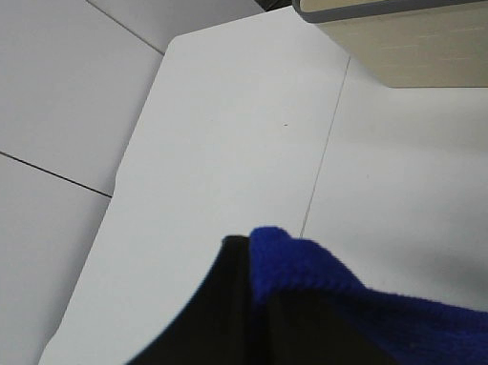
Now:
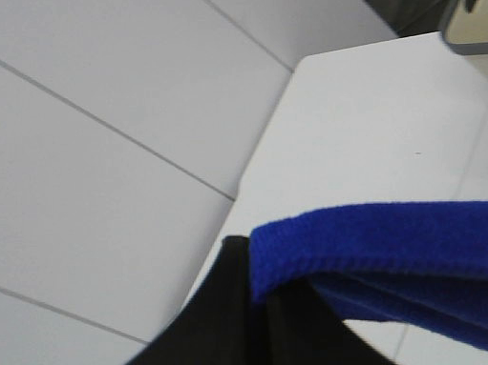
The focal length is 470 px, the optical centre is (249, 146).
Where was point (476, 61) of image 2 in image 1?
[328, 28]
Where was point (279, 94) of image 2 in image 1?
[150, 78]
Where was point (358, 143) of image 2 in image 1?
[233, 121]
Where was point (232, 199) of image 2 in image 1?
[109, 196]
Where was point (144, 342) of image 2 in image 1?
[24, 363]
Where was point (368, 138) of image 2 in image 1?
[241, 115]
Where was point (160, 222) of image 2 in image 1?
[28, 230]
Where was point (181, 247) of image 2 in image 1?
[57, 253]
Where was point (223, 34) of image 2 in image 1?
[79, 16]
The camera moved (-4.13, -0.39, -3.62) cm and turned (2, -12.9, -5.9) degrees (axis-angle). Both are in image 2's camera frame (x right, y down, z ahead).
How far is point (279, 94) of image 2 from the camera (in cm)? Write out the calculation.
Same point in image 1: (150, 78)
Lens distortion: small
Corrected for the turn = (150, 78) rotated by (-2, 12.9, 5.9) degrees = (264, 92)
Parallax in x = 264 − 279 = -15 px
Pixels from centre = 264 − 249 = 15 px
Depth = (focal length × move right − pixels from centre × move ahead) / parallax = (470 × (-4.13) − 15 × (-3.62)) / (-15) = (-1941.1 − (-54.3)) / (-15) = -1886.8 / (-15) = 125.8 cm
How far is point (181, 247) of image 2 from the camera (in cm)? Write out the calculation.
Same point in image 1: (57, 253)
Lens distortion: small
Corrected for the turn = (57, 253) rotated by (-2, 12.9, 5.9) degrees = (161, 249)
Parallax in x = 161 − 181 = -20 px
Pixels from centre = 161 − 249 = -88 px
Depth = (focal length × move right − pixels from centre × move ahead) / parallax = (470 × (-4.13) − (-88) × (-3.62)) / (-20) = (-1941.1 − 318.56) / (-20) = -2259.66 / (-20) = 113.0 cm
